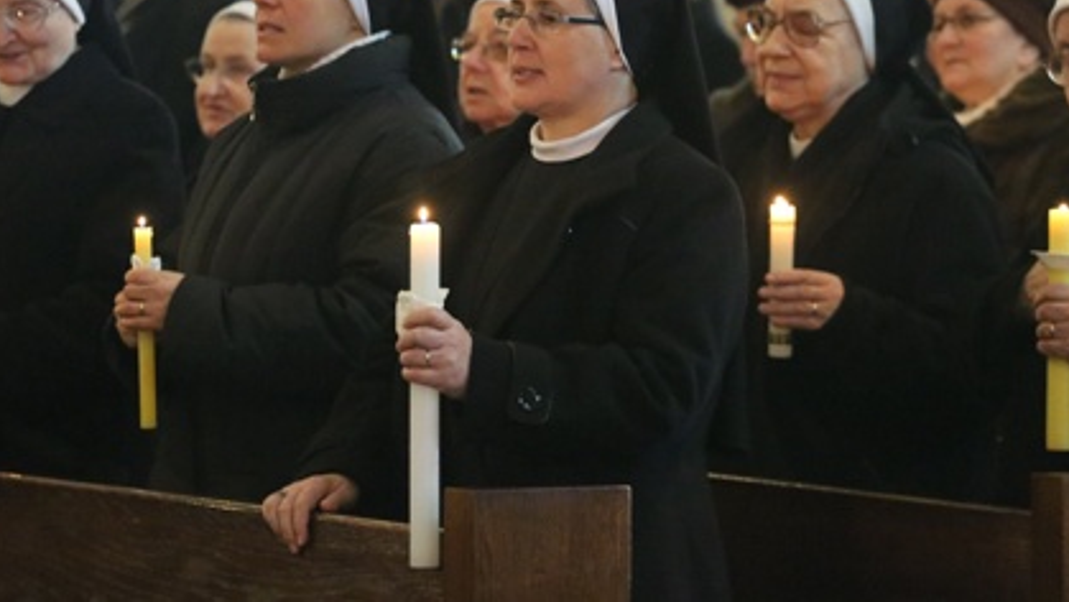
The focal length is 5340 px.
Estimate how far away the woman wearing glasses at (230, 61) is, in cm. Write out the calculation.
Edges: (248, 0), (211, 140)
Physical span ≈ 38.9 cm
Apparent span = √((248 - 211)² + (140 - 0)²) = 145 px
Distance = focal length × physical span / apparent span = 5340 × 38.9 / 145 = 1432.6 cm
